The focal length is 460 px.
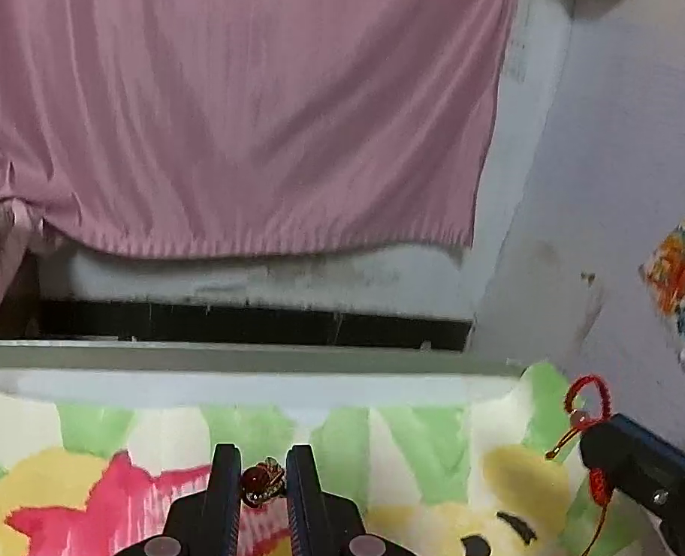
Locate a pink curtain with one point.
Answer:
(119, 46)

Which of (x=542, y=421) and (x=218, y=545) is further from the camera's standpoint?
(x=542, y=421)

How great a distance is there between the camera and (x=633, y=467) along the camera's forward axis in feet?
0.375

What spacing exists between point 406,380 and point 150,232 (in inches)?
40.75

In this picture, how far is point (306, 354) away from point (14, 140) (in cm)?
109.9

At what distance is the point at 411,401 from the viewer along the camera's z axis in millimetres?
255

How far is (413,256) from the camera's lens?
141.1 cm

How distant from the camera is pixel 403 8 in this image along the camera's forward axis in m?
0.997

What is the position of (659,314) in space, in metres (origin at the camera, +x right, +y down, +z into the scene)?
(0.760, 0.052, 0.908)

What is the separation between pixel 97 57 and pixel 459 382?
105.4 centimetres

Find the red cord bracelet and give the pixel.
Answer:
[581,402]

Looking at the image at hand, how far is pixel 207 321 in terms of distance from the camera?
1339 millimetres

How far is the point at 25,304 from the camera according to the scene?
0.983 meters

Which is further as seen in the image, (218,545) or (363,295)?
(363,295)

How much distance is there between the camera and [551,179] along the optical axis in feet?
4.215

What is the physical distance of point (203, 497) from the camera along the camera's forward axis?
85 mm

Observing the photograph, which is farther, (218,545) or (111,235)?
(111,235)

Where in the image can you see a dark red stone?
[260,485]

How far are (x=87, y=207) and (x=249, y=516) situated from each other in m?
1.109

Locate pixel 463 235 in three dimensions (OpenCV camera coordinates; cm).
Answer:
(36.7, -13.2, 136.8)
